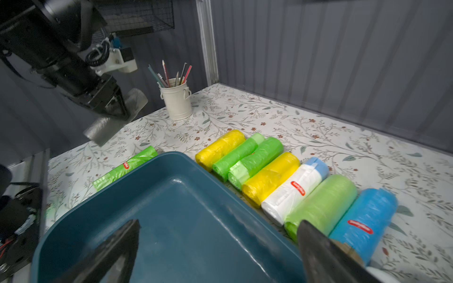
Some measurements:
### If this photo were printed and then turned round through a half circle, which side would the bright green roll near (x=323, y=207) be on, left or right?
Left

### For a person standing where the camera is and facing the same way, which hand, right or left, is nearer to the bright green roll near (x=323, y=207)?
Right

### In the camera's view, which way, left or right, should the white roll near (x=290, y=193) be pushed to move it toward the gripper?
Left

